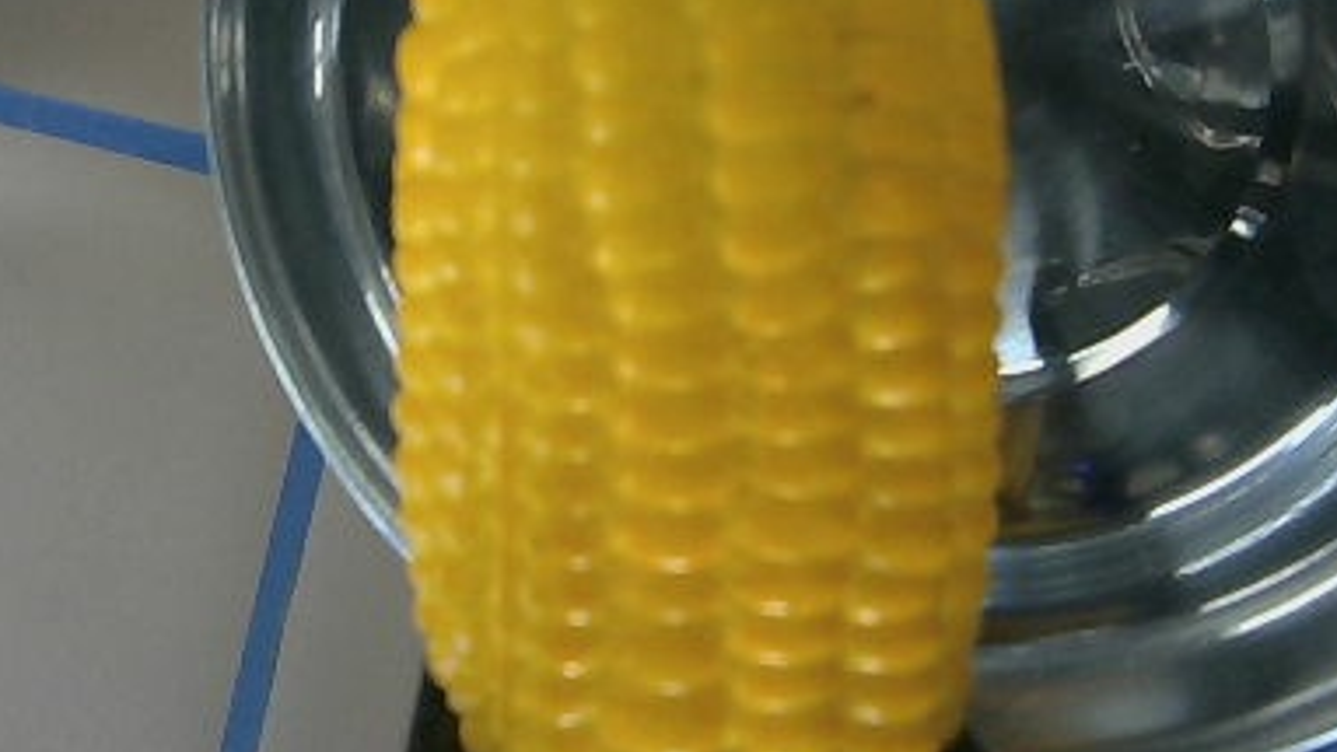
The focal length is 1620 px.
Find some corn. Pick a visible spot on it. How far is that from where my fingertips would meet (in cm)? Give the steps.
Where the fingertips would meet: pixel (670, 733), depth ≈ 16.0 cm
Corn: pixel (701, 113), depth ≈ 12.3 cm
Forward = object depth − fingertip depth = 12.3 − 16.0 = -3.7 cm
Right of the fingertips ≈ 0.0 cm
Down from the fingertips ≈ -6.1 cm
Total distance = √(forward² + right² + down²) = √((-3.7)² + 0.0² + (-6.1)²) = 7.1 cm
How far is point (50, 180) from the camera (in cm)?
43.2
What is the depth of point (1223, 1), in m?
0.316
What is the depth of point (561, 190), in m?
0.124
